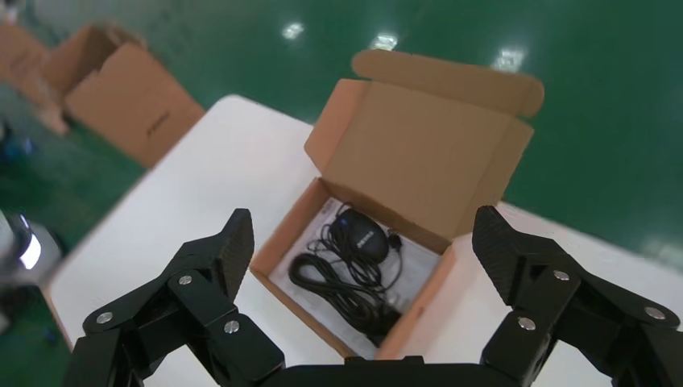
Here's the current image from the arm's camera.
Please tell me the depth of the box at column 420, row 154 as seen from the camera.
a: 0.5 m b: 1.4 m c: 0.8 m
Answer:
a
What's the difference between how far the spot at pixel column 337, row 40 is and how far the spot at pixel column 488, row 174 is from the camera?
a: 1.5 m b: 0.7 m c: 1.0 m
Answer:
a
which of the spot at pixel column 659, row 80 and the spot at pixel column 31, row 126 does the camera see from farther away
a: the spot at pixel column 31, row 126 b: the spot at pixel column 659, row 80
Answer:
a
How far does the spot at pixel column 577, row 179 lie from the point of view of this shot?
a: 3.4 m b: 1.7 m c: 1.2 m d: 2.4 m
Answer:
c
